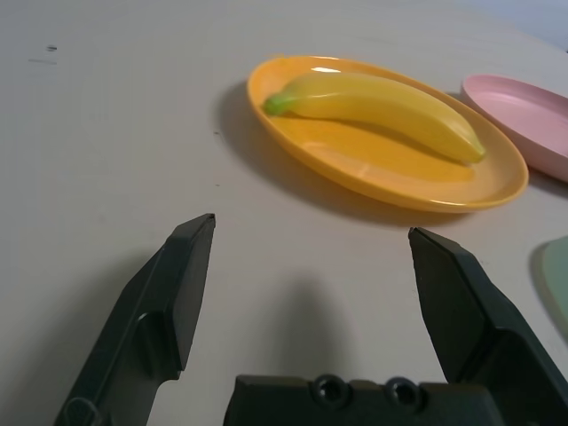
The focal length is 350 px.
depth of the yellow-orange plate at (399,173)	23.2 centimeters
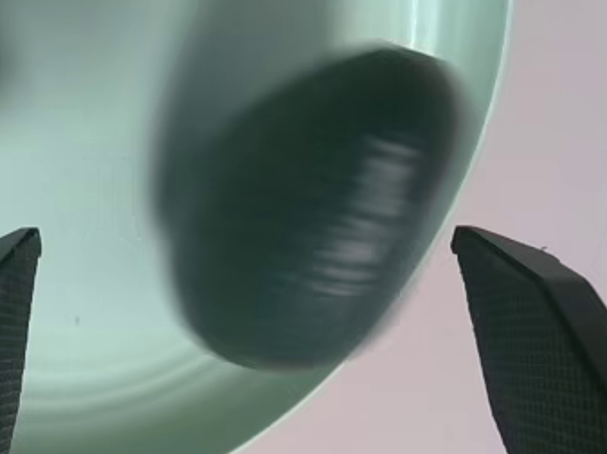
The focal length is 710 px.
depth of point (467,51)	21.9 centimeters
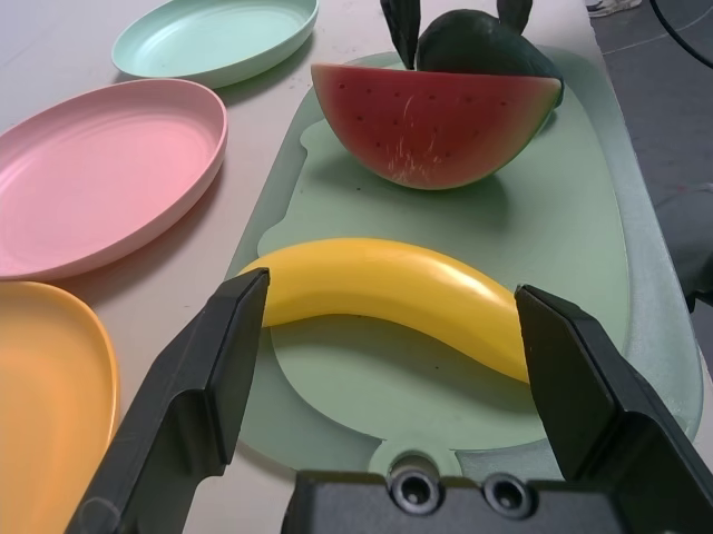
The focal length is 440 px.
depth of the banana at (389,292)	19.6 centimeters
